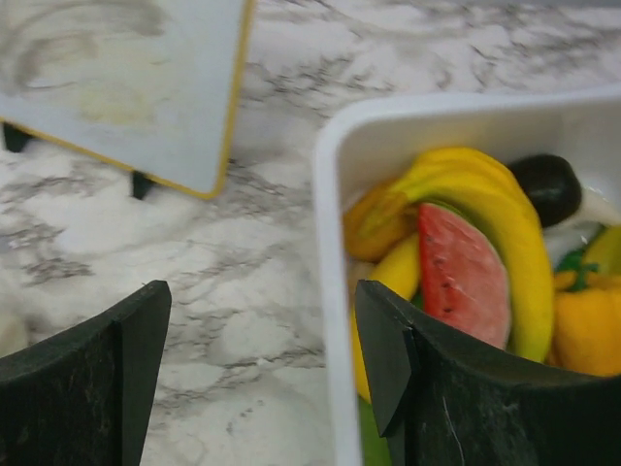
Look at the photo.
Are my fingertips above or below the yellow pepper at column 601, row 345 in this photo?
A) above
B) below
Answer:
A
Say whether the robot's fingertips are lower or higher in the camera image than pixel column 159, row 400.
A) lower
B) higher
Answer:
B
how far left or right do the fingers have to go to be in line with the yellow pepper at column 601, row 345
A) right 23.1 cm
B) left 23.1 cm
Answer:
A
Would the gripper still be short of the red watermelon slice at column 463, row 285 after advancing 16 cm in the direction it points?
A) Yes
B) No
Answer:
B
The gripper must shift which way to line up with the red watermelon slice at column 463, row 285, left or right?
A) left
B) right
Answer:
B
